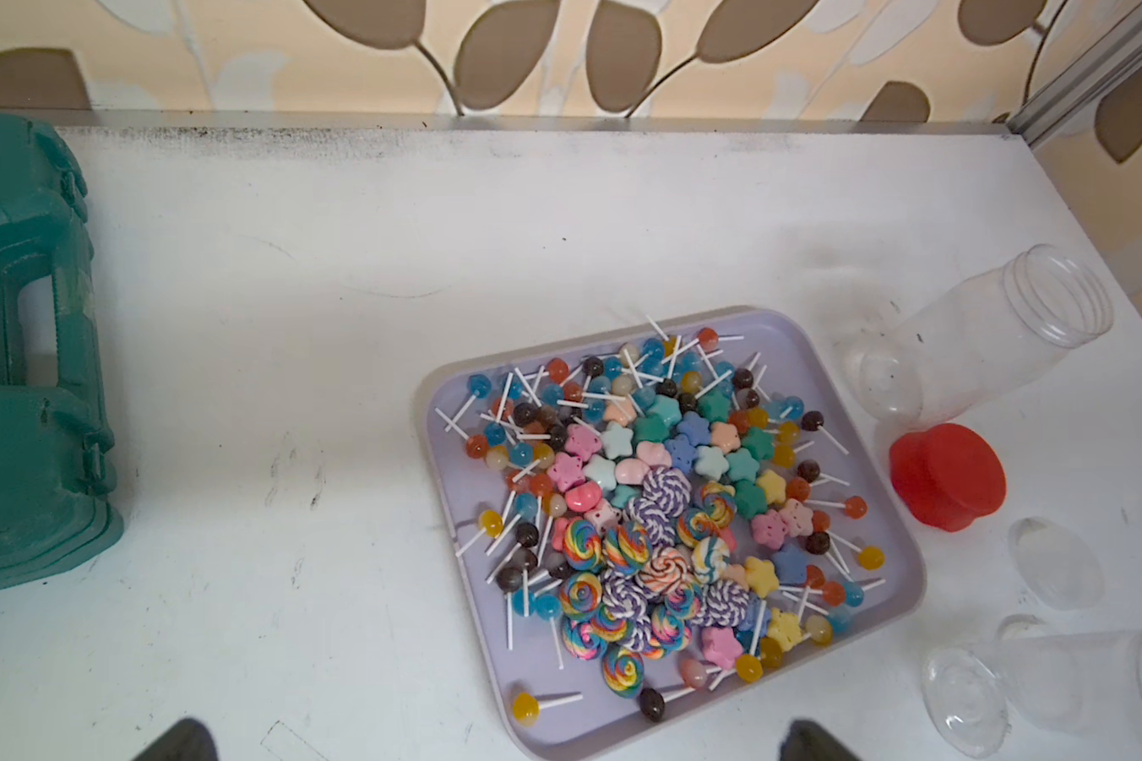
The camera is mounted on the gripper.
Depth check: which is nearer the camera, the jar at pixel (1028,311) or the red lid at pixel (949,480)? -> I'd say the jar.
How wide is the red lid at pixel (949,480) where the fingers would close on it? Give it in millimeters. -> I'd put it at 73 millimeters.
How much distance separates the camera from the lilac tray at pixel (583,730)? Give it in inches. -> Approximately 12.3 inches.
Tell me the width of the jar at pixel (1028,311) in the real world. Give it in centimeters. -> 7.2 centimeters wide.
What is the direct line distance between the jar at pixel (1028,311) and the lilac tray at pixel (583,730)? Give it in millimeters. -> About 350 millimeters, straight-line.
